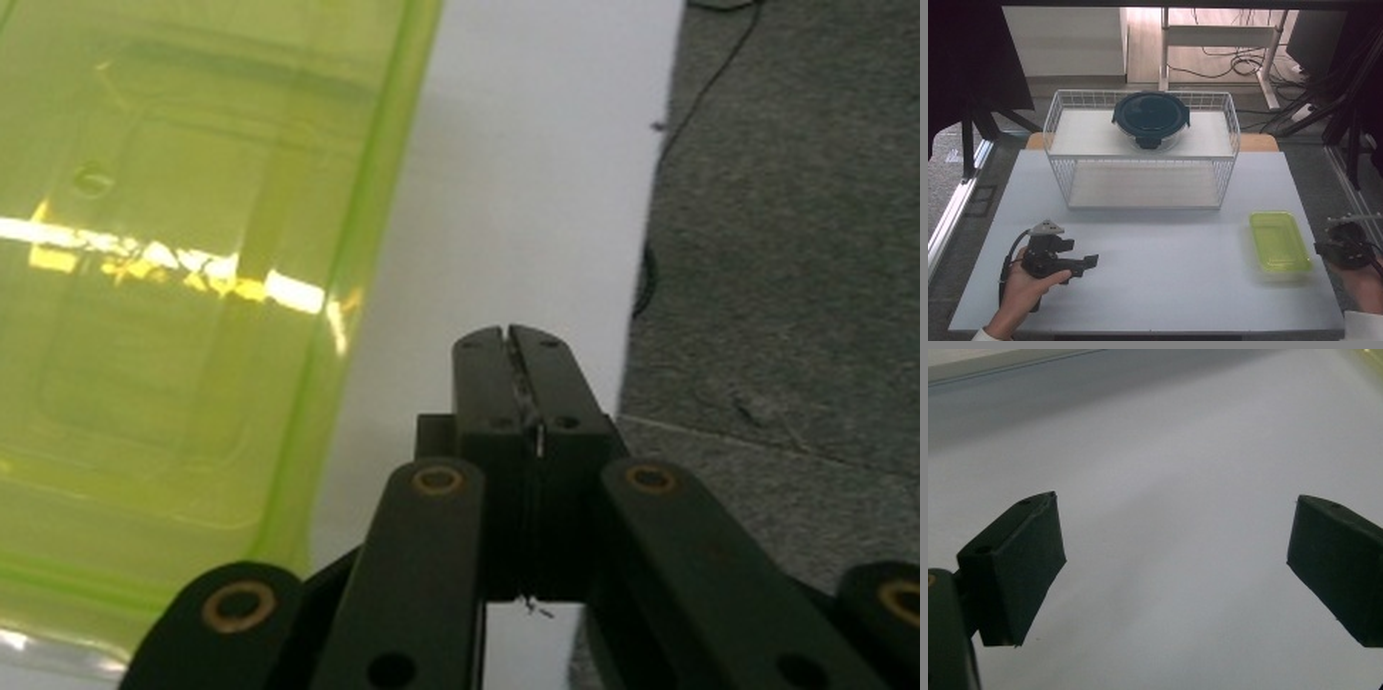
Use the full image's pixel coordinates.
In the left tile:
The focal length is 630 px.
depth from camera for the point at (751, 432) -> 83.8 cm
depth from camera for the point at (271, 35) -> 18.4 cm
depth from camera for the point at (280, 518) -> 15.0 cm
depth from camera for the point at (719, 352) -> 86.2 cm
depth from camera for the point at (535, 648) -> 14.7 cm
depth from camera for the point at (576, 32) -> 18.7 cm
